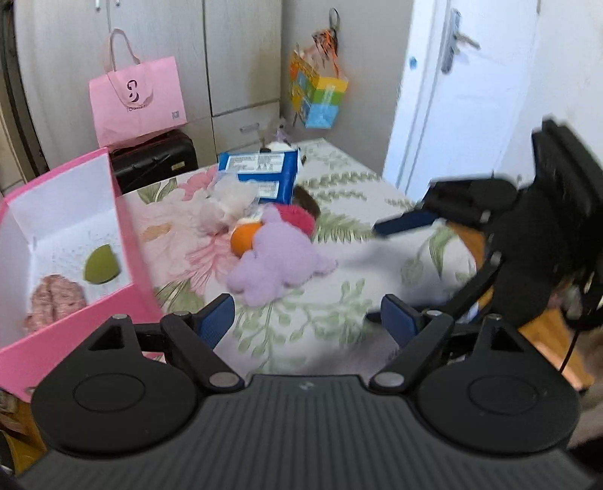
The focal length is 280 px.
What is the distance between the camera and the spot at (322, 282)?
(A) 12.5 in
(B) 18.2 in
A

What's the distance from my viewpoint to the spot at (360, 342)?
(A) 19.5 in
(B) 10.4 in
B

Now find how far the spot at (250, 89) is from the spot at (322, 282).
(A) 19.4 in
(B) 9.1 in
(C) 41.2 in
C

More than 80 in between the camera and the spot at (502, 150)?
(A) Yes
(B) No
B

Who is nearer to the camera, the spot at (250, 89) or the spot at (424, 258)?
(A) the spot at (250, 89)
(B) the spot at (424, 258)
B

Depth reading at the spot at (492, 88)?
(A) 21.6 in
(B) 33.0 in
B

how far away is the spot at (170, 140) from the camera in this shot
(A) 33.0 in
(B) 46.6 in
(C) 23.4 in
A

